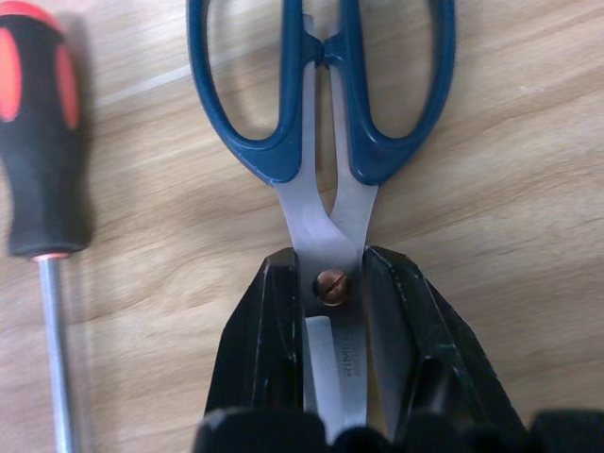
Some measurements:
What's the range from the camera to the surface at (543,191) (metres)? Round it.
Roughly 0.11 m.
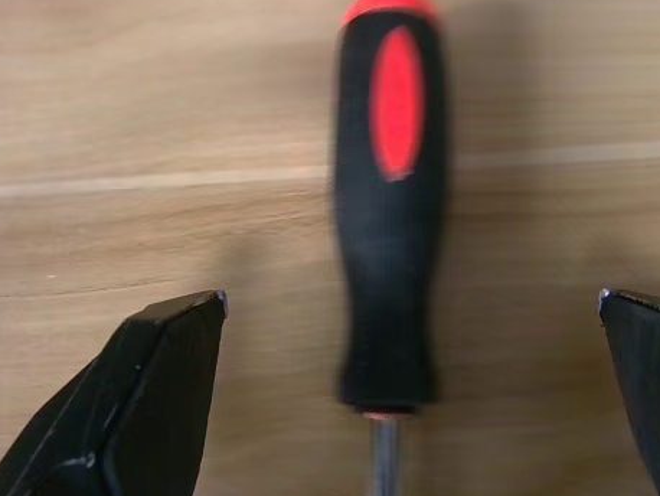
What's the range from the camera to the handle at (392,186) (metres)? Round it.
Roughly 0.11 m.
